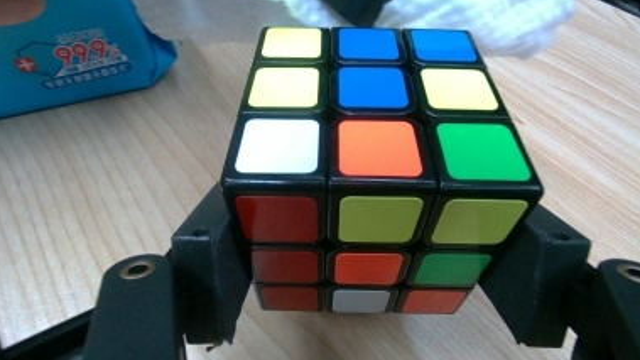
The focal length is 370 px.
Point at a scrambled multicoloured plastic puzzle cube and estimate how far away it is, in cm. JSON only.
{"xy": [382, 186], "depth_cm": 5.6}
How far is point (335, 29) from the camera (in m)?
0.086
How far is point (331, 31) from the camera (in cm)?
8.5
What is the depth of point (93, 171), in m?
0.163
